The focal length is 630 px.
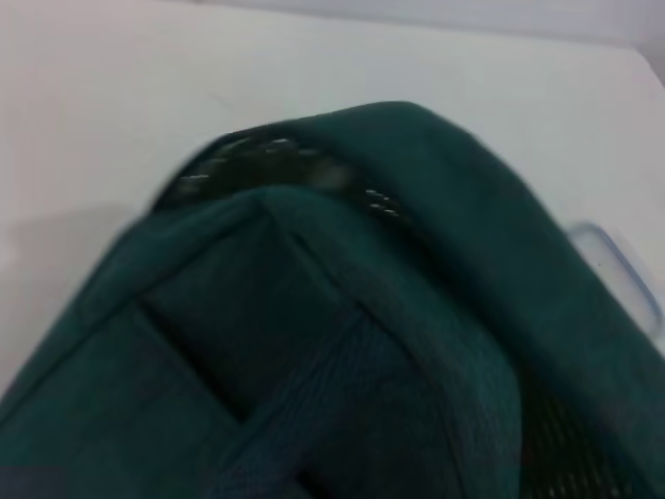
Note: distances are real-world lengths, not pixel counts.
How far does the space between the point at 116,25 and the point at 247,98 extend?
0.265ft

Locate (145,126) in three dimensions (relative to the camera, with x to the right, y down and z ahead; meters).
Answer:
(-0.092, -0.065, 0.327)

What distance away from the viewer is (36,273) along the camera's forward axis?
262mm

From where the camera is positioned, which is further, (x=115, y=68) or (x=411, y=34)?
(x=411, y=34)

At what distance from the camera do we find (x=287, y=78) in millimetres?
407

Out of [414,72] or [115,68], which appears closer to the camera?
[115,68]

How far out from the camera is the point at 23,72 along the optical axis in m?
0.31

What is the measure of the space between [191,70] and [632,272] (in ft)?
1.27

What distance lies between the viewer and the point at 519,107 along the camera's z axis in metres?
0.55

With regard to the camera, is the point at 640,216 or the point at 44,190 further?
the point at 640,216

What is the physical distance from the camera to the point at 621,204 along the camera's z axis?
572 mm

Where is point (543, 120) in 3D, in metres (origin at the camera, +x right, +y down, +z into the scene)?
(0.194, -0.117, 0.567)

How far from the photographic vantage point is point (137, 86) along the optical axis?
13.26 inches

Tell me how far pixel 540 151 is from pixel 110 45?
35.6cm

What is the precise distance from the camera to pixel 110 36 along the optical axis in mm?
345

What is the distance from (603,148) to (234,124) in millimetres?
396

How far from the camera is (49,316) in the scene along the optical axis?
0.26 metres

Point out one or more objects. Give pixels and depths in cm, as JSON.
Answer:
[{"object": "lunch box", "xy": [623, 280], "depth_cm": 51.4}]
